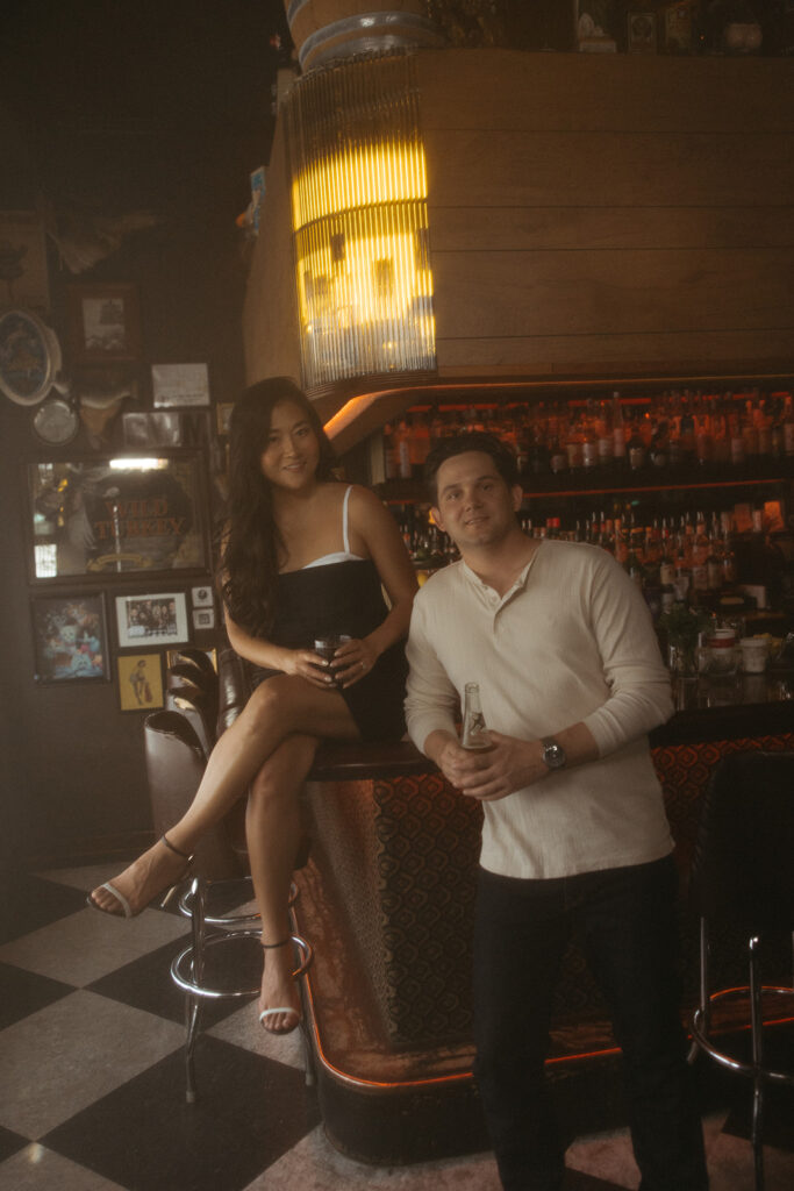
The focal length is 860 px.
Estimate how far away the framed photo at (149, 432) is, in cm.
466.8
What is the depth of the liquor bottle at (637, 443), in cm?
473.8
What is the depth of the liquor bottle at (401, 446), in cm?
434.8
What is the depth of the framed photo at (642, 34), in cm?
308.8
